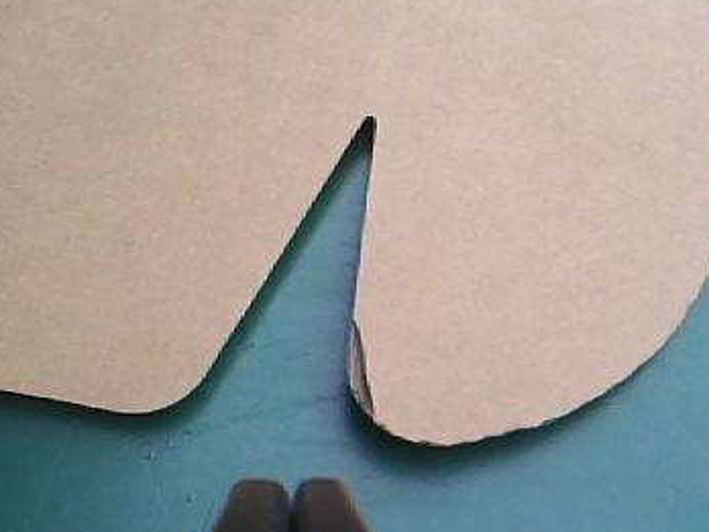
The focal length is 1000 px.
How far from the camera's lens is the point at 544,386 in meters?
0.25

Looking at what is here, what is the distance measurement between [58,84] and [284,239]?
8.0 cm

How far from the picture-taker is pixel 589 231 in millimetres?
273

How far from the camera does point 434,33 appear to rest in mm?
303

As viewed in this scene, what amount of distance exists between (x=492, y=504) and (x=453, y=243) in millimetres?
69

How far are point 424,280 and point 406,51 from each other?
73 mm

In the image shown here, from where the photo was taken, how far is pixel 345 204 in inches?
10.78

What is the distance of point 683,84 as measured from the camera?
0.30 m

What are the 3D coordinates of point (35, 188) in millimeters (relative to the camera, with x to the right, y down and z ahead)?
(-86, -21, 267)

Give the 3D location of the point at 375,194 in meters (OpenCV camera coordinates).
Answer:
(0.006, -0.019, 0.273)

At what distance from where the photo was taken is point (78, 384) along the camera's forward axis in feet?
0.80

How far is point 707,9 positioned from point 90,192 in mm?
191

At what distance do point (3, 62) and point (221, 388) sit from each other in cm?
11.6

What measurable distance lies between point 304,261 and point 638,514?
10.2 cm

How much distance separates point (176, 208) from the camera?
0.27 m

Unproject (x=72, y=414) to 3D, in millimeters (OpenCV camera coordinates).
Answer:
(-69, 36, 242)

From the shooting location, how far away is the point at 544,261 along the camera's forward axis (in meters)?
0.27

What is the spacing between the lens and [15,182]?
0.27 m
